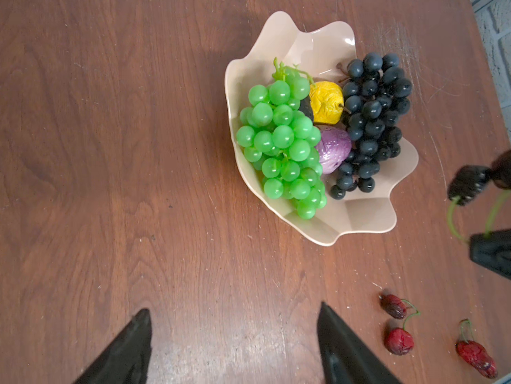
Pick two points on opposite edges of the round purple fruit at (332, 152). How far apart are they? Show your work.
True size ≈ 5.0 cm
Opposite edges: (329, 173), (336, 128)
Apparent size = sqrt((336 - 329)^2 + (173 - 128)^2) = 46 px
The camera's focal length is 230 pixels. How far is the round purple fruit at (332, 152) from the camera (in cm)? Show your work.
Distance from the camera = focal length * true size / apparent size = 230 * 5.0 / 46 = 25.0 cm
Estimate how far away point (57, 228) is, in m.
0.217
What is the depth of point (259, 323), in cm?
26.2
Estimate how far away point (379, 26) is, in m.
0.422
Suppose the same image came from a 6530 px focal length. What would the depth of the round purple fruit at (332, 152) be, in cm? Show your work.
Distance from the camera = focal length * true size / apparent size = 6530 * 5.0 / 46 = 709.8 cm
